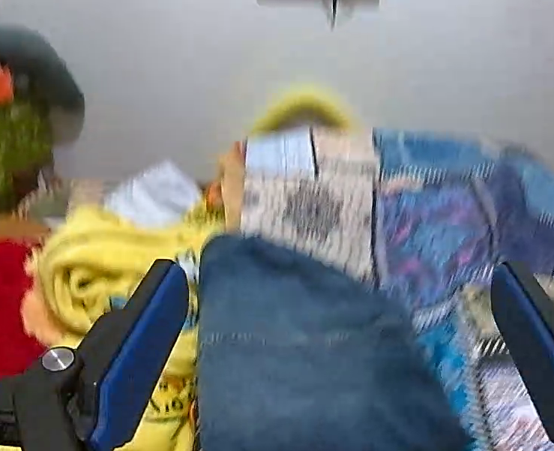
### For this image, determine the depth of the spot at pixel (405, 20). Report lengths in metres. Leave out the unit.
1.421

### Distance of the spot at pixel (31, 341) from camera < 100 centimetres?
Yes.

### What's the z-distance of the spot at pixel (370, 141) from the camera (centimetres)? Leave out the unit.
92.6

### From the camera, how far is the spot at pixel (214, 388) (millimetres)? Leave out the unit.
398

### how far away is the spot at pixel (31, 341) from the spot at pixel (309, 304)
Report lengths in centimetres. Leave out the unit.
35.6

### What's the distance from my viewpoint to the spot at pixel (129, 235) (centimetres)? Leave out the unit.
60.4

